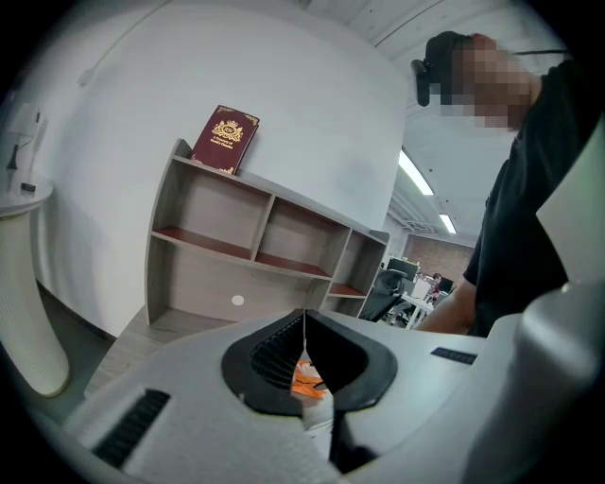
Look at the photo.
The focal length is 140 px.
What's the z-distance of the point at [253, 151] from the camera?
46.4 centimetres
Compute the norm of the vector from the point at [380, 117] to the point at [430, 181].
252.6 centimetres
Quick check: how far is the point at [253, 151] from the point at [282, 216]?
27.1 centimetres
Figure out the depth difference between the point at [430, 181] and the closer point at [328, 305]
136.5 centimetres
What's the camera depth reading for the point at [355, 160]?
62.6 centimetres
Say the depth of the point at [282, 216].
55.3 centimetres
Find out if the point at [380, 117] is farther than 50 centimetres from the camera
yep
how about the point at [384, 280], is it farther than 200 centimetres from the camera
nope
